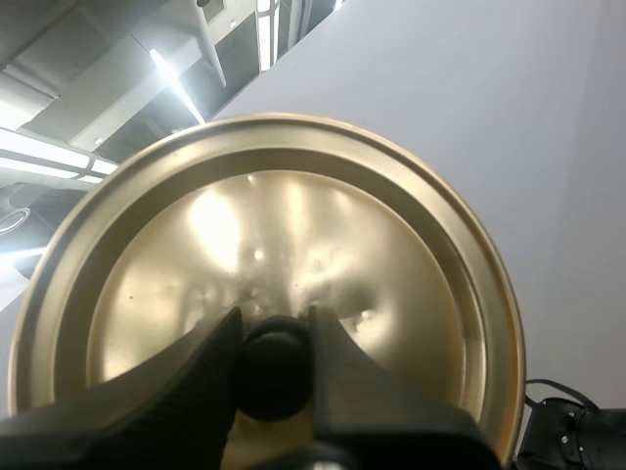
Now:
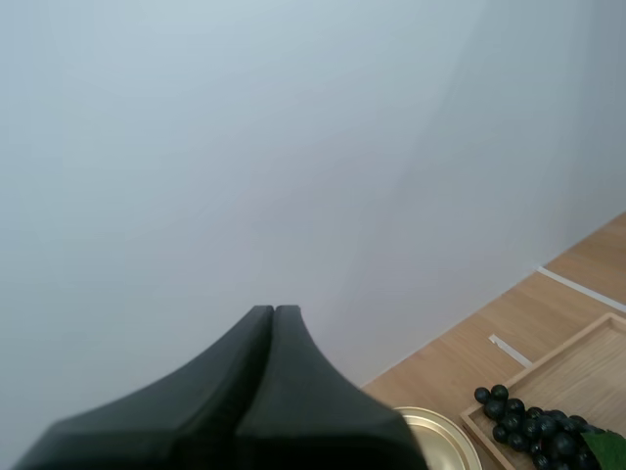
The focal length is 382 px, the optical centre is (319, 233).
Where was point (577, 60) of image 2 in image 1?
out of view
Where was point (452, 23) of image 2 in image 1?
[550, 149]
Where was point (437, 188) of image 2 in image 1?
[586, 289]
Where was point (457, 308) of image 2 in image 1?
out of view
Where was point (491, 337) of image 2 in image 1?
out of view
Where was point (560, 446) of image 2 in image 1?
out of view
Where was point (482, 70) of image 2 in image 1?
[593, 174]
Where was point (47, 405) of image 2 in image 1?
out of view
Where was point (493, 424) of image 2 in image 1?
out of view
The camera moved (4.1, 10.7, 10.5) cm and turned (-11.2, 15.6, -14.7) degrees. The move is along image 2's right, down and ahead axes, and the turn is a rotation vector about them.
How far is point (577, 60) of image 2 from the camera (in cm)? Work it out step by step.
In image 1: out of view, so can't triangulate
Depth ~ 56.2 cm
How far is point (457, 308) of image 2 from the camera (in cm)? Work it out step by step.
In image 1: out of view, so can't triangulate
Depth ~ 64.3 cm
